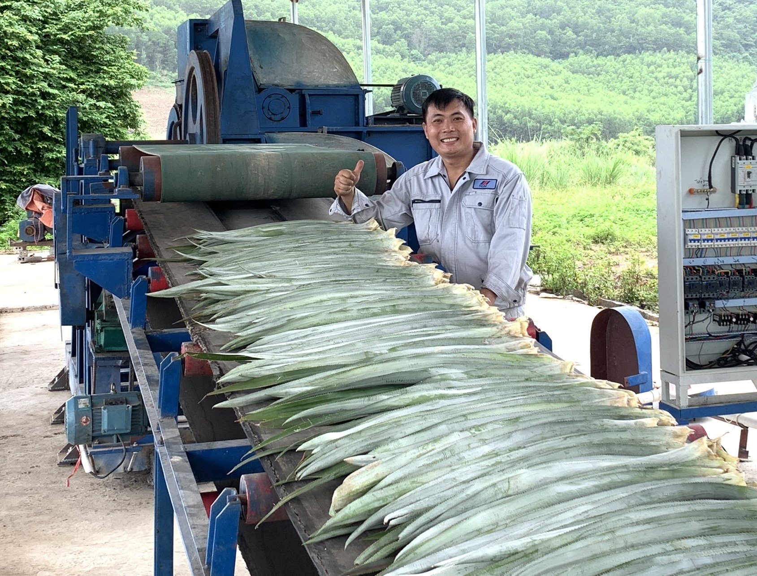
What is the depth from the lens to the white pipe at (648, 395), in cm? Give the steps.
Edges: (638, 400), (661, 393)
Physical size parallel to the image plane: about 12.8 cm
Size in pixels = sqrt((661 - 638)^2 + (400 - 393)^2) = 24 px
Focal length: about 800 px
Distance = focal length * physical size / size in pixels = 800 * 12.8 / 24 = 426.7 cm
